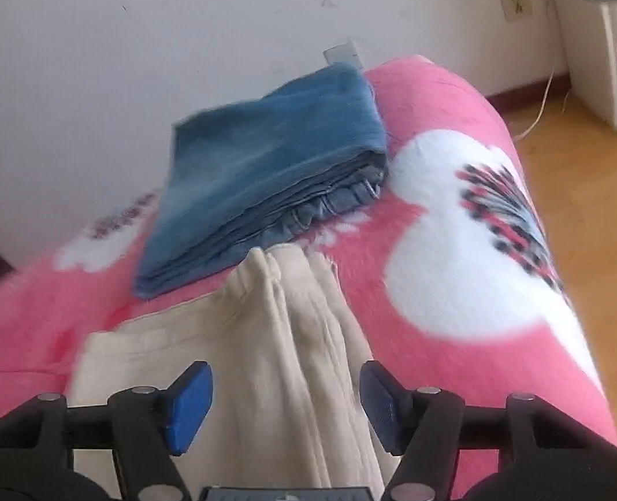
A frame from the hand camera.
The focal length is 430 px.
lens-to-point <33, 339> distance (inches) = 16.9
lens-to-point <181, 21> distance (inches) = 40.6
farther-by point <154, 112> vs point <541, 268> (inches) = 38.6
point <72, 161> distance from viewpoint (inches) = 52.1
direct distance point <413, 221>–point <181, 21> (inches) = 41.7
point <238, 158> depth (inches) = 14.4
